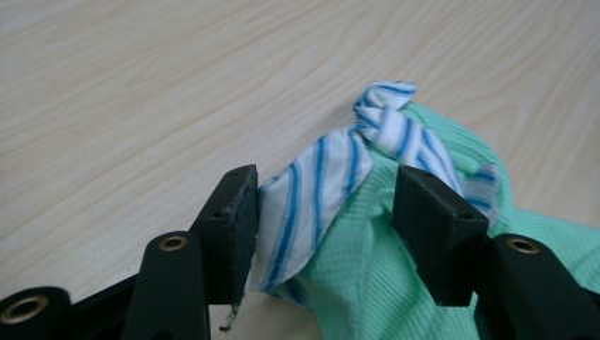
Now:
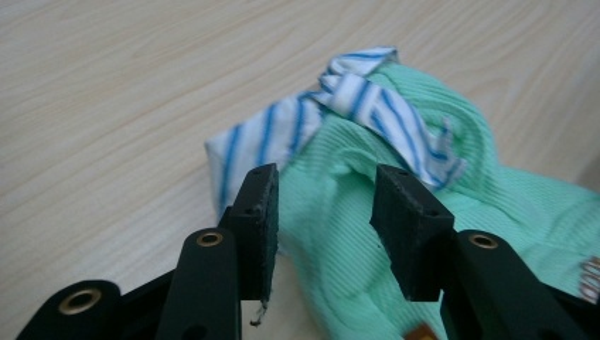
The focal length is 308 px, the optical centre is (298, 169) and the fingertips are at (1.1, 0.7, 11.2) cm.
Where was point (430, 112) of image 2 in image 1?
[454, 154]
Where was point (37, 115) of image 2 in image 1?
[25, 153]
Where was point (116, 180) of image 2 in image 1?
[114, 227]
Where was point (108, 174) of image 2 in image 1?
[104, 220]
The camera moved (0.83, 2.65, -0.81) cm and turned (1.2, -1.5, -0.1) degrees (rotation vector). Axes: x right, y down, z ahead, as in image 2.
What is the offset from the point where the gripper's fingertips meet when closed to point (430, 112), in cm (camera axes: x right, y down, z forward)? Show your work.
Same point in image 1: (454, 154)
Lens distortion: small
Corrected for the turn = (454, 154) rotated by (-1.2, 1.5, 0.1) degrees = (464, 161)
Disparity in y = 161 - 112 = 49 px
Pixels from centre = 161 - 169 = -8 px
Depth = (focal length · move down - pixels from centre · move ahead) / disparity = (308 · 2.65 - (-8) · (-0.81)) / 49 = (816.2 - 6.48) / 49 = 809.72 / 49 = 16.5 cm
Right of the camera = (x - centre x) · depth / focal length = (430 - 298) · 16.5 / 308 = 7.1 cm
Down from the camera = (y - centre y) · depth / focal length = (112 - 169) · 16.5 / 308 = -3.1 cm
From the fingertips = (right, down, depth) - fingertips = (7.1, -3.1, 16.5) - (1.1, 0.7, 11.2) = (6.0, -3.8, 5.3) cm
Between the fingers? no
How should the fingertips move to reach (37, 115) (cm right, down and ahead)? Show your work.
Same point in image 1: (25, 153)
Lens distortion: small
Corrected for the turn = (25, 153) rotated by (-1.2, 1.5, 0.1) degrees = (39, 159)
Disparity in y = 159 - 115 = 44 px
Pixels from centre = 159 - 169 = -10 px
Depth = (focal length · move down - pixels from centre · move ahead) / disparity = (308 · 2.65 - (-10) · (-0.81)) / 44 = (816.2 - 8.1) / 44 = 808.1 / 44 = 18.4 cm
Right of the camera ≈ -15.8 cm
Down from the camera ≈ -3.3 cm
From the fingertips = (right, down, depth) - fingertips = (-15.8, -3.3, 18.4) - (1.1, 0.7, 11.2) = (-16.9, -4.0, 7.2) cm
Between the fingers? no
